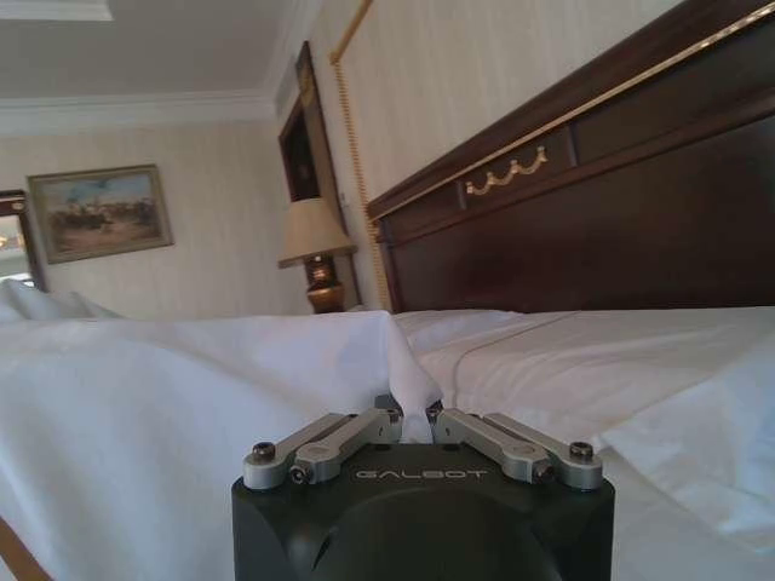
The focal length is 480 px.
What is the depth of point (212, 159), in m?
3.614
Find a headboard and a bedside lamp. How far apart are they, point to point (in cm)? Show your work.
Headboard: pixel (620, 193), depth: about 99.1 cm
Bedside lamp: pixel (316, 236), depth: about 244.7 cm
Difference across the image: about 84.2 cm
Depth difference = 244.7 - 99.1 = 145.6 cm
Distance = sqrt(difference across the image^2 + depth difference^2) = sqrt(84.2^2 + 145.6^2) = 168.2 cm
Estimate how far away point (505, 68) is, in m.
1.279
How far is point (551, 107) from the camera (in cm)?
109.4
